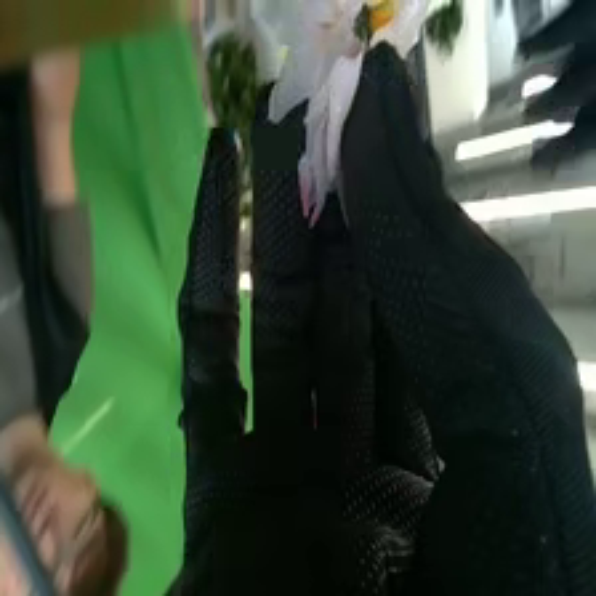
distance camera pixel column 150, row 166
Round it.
about 118 centimeters
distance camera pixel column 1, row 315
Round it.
about 55 centimeters
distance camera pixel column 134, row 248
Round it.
about 114 centimeters
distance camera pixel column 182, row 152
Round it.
about 130 centimeters
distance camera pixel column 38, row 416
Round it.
about 62 centimeters
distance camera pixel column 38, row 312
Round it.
about 59 centimeters
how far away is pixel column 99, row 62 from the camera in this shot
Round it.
about 103 centimeters
